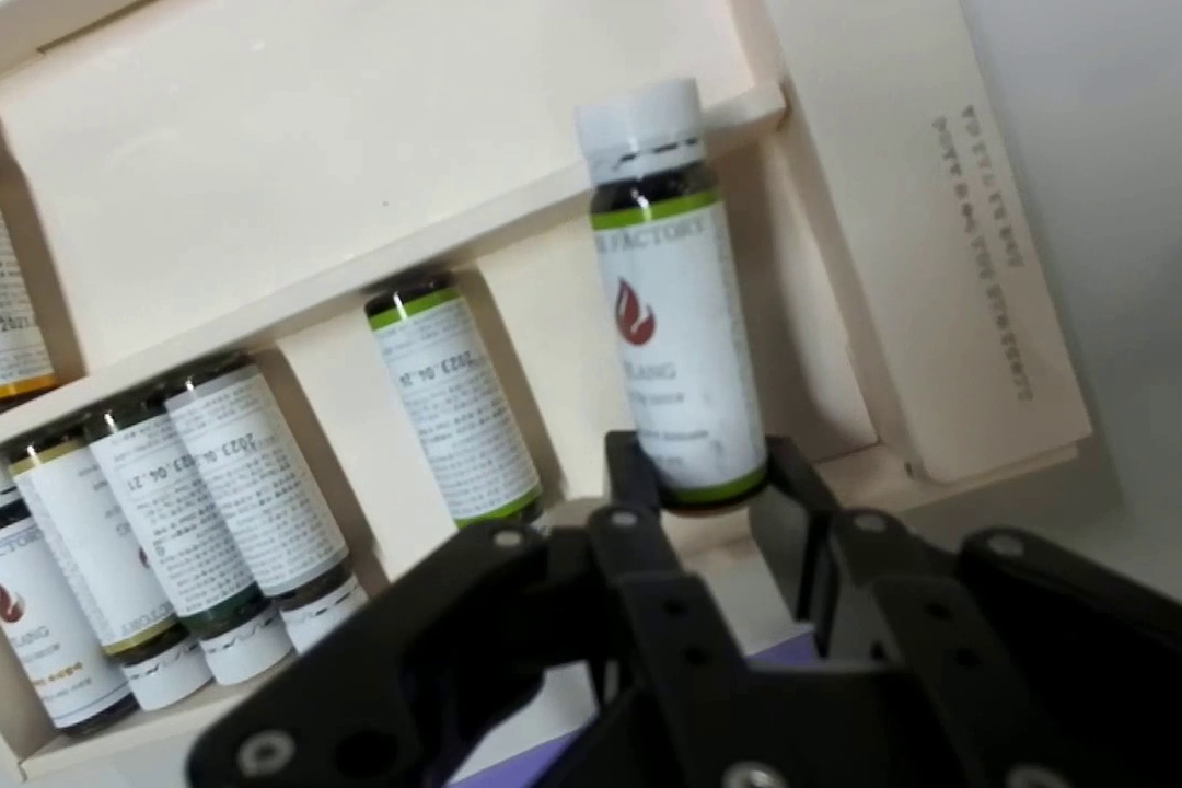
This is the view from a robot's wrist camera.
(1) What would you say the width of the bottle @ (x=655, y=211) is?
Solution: 0.023 m
